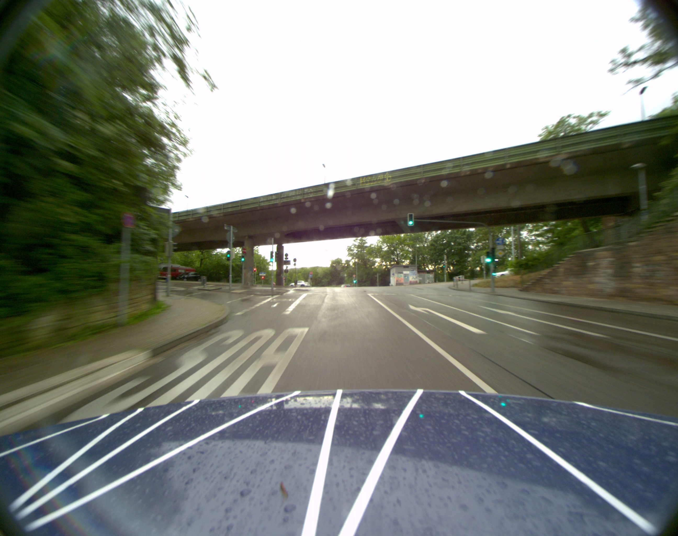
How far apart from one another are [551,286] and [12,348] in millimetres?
22070

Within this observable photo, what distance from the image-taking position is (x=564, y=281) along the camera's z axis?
14274 mm

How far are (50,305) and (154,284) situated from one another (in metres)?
4.32

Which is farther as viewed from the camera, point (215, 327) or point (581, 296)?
point (581, 296)

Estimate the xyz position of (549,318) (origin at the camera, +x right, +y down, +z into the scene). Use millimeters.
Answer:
(7925, 1801, 9031)

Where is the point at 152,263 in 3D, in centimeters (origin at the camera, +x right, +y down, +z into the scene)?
(-663, -27, 842)

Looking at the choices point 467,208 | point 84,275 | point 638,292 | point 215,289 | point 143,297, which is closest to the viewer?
point 84,275

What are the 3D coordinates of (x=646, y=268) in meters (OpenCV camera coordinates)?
(13.38, -0.10, 10.41)

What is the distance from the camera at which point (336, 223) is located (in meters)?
20.7

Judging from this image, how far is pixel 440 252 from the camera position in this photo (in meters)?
58.5

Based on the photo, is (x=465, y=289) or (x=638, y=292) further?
(x=465, y=289)

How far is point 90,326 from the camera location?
545 cm

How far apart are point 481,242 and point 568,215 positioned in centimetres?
3519

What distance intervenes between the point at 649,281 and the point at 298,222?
22.5m

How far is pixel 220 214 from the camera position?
25119 millimetres

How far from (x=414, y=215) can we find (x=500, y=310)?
10179 millimetres

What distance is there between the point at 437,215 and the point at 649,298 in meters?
11.3

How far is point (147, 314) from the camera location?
769 cm

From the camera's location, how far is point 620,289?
1141 centimetres

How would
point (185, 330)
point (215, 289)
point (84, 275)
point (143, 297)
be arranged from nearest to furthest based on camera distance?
point (84, 275) → point (185, 330) → point (143, 297) → point (215, 289)

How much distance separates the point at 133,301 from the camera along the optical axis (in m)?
6.87

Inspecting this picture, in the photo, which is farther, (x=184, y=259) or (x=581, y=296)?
(x=184, y=259)

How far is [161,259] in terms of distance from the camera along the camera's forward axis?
29.8ft
